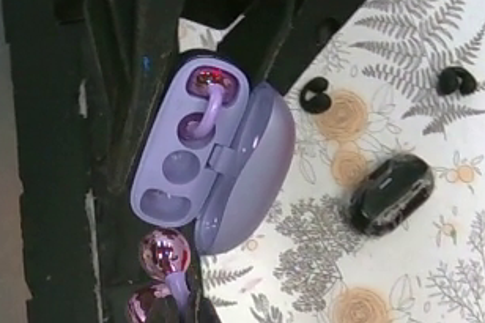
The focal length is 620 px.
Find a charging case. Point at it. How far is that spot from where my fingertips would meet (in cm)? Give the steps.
Where the fingertips would meet: at (185, 308), depth ≈ 14.9 cm
Charging case: at (219, 181), depth ≈ 21.7 cm
Ahead = object depth - fingertip depth = 21.7 - 14.9 = 6.8 cm
Right of the fingertips ≈ 1.1 cm
Down from the fingertips ≈ -3.6 cm
Straight-line distance = √(ahead² + right² + down²) = √(6.8² + 1.1² + (-3.6)²) = 7.8 cm
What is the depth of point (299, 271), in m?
0.445
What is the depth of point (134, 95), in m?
0.206
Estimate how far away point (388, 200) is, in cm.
42.1
